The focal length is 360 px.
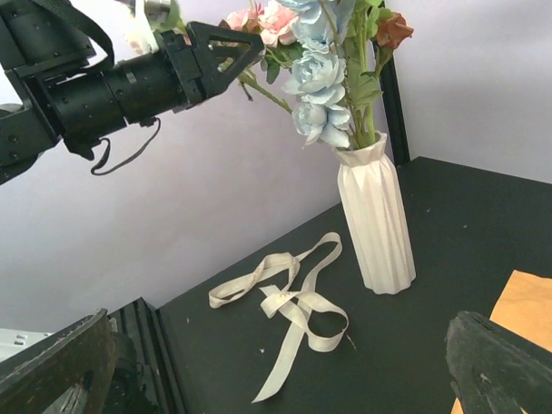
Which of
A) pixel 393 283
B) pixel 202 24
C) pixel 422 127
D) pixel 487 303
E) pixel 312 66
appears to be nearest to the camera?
pixel 202 24

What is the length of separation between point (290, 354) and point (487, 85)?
1.958 feet

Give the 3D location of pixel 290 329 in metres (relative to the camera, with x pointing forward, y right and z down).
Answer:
(0.542, 0.023, 0.187)

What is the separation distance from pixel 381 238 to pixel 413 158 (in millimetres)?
513

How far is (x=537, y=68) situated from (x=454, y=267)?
0.353 m

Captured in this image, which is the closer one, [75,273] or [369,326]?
[369,326]

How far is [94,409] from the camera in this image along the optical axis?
84mm

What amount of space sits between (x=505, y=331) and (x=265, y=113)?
2.357ft

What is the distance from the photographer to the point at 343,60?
0.385m

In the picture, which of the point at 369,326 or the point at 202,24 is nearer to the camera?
the point at 202,24

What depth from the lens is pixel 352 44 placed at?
38.2 centimetres

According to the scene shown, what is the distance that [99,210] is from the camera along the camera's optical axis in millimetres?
664

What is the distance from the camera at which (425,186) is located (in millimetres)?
775

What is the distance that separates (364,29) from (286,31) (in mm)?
101

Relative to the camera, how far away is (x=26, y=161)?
11.72 inches

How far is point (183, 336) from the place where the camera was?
1.995 ft

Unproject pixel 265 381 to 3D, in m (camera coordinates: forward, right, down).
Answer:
(0.478, -0.014, 0.237)

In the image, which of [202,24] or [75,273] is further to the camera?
[75,273]

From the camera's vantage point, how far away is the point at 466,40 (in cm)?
66.0

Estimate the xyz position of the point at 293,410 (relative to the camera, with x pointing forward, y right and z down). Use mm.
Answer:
(430, 22, 249)

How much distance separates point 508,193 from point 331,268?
35.9 centimetres

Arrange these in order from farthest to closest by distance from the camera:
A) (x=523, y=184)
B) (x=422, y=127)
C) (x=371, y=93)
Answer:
(x=422, y=127), (x=523, y=184), (x=371, y=93)

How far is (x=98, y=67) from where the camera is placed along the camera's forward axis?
1.024 feet
